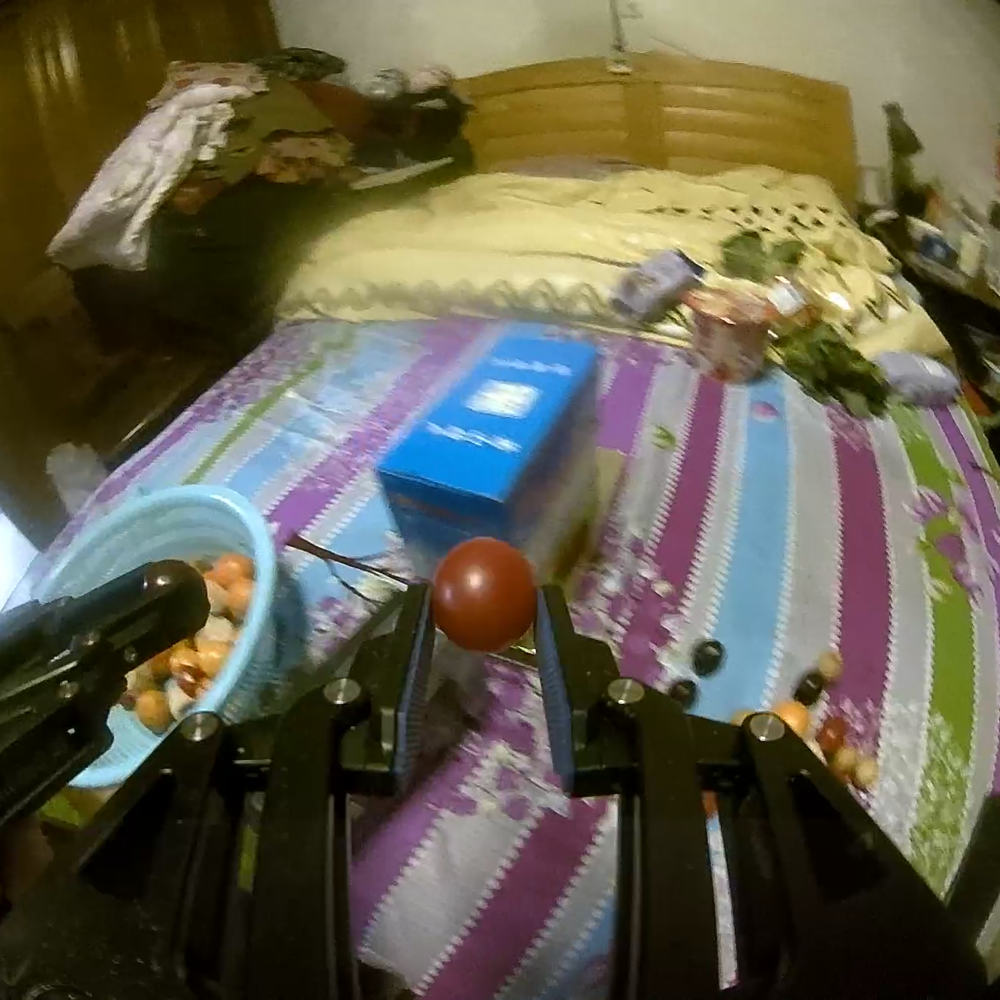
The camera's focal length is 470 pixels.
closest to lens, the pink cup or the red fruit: The red fruit
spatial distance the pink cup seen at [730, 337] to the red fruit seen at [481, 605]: 0.58m
